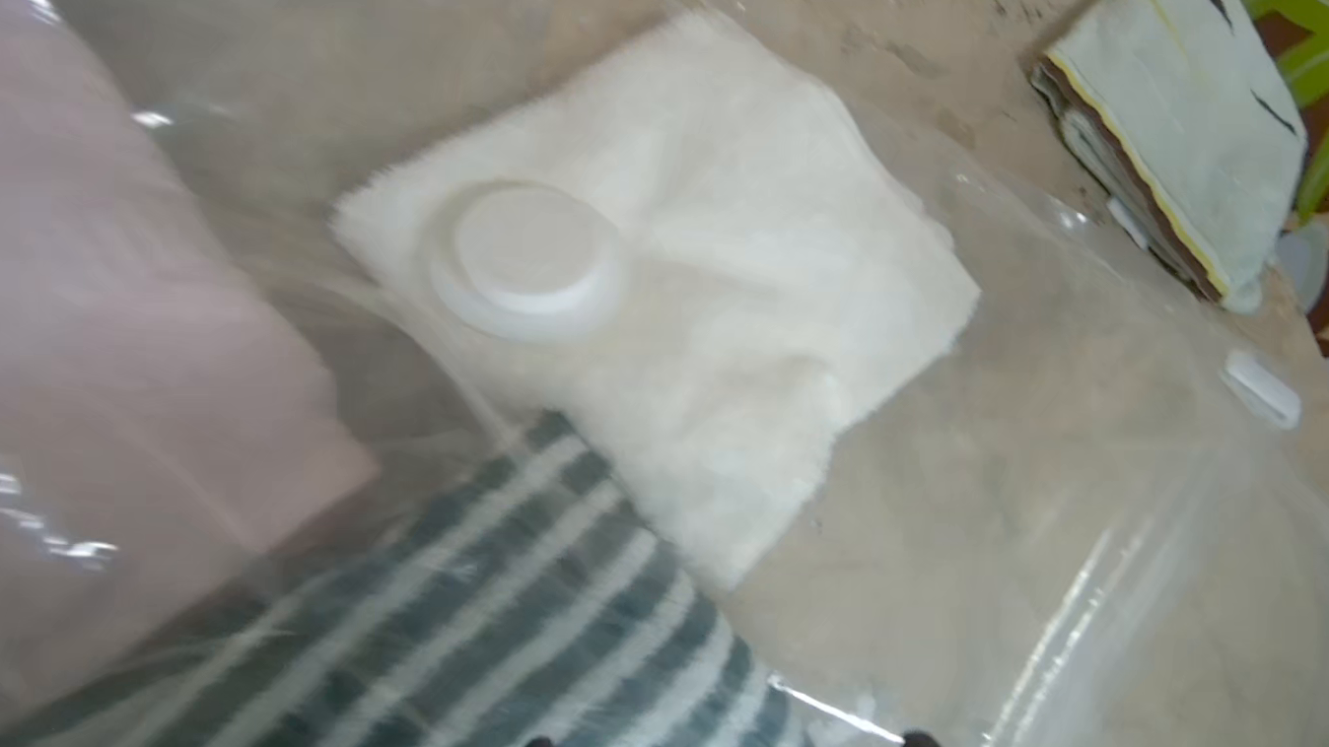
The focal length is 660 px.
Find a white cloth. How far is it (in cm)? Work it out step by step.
Pixel: (801, 289)
Opposite edges: (509, 112), (855, 423)
Span in pixels = √((855 - 509)² + (423 - 112)²) = 465 px
Real span ≈ 15.0 cm
Depth = focal length · real span / span in pixels = 660 · 15.0 / 465 = 21.3 cm
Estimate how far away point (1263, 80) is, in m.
0.454
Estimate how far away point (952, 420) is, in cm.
29.7
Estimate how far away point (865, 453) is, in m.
0.272
